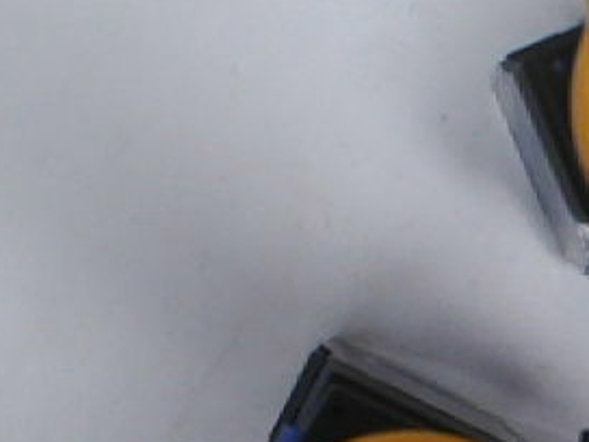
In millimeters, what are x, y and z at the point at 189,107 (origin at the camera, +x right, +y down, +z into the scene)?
(-18, -19, 184)

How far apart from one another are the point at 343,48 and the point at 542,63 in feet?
0.127

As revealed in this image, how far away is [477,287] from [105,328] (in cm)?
6.4

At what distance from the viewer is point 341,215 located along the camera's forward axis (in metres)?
0.183

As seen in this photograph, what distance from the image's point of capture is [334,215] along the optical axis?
18.3 cm

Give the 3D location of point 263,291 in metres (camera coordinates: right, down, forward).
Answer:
(-0.005, 0.012, 0.184)

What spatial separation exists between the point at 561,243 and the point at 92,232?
80mm

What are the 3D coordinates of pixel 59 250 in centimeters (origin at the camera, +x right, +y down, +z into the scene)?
(-4.0, 0.5, 18.6)

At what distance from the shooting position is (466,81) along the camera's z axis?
0.181m

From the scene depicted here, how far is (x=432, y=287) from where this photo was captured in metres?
0.182

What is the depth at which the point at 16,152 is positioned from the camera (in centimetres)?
18.6

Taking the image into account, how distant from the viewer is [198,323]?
185mm

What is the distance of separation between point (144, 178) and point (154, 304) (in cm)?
2.1

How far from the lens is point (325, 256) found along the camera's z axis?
18.3 centimetres

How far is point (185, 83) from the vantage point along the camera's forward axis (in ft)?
0.604

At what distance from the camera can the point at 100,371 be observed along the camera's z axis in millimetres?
186

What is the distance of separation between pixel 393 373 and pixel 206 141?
5.1 centimetres

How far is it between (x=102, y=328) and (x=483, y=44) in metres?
0.081
